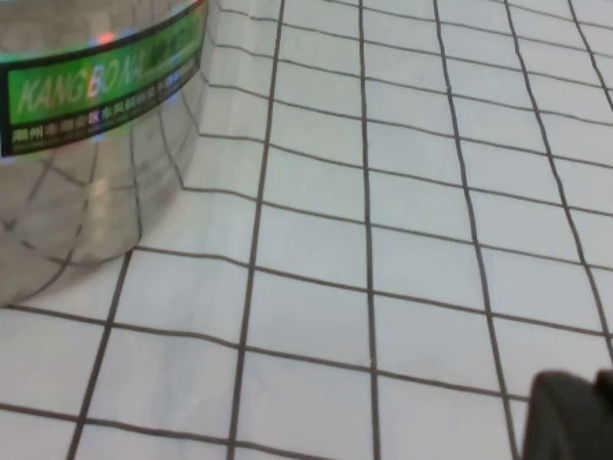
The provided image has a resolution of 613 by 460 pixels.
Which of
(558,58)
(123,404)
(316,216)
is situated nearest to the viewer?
(123,404)

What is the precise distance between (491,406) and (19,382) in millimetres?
164

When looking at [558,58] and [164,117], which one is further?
[558,58]

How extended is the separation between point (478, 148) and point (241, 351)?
0.622ft

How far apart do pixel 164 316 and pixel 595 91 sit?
0.312 m

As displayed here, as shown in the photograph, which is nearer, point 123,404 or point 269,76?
point 123,404

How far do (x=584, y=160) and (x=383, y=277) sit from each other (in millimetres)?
158

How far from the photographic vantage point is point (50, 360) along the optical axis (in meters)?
0.277

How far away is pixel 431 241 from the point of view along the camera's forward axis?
14.42 inches

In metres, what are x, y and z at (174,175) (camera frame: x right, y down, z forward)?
(-0.051, -0.021, 0.321)

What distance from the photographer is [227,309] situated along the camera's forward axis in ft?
1.020

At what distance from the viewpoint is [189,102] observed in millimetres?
301

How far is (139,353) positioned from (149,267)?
0.041 m

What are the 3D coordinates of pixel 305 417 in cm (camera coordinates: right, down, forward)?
(-0.1, 6.3, 28.4)

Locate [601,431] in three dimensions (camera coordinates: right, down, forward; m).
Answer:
(0.034, 0.023, 0.099)

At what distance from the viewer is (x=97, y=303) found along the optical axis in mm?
298

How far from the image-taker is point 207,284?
0.317m

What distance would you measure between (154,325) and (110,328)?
1.6cm

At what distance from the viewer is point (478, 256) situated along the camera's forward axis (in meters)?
0.366

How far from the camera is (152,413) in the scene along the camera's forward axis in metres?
0.271

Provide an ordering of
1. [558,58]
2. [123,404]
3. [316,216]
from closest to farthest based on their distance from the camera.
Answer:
1. [123,404]
2. [316,216]
3. [558,58]

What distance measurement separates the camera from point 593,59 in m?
0.523

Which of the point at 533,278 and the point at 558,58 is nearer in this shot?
the point at 533,278
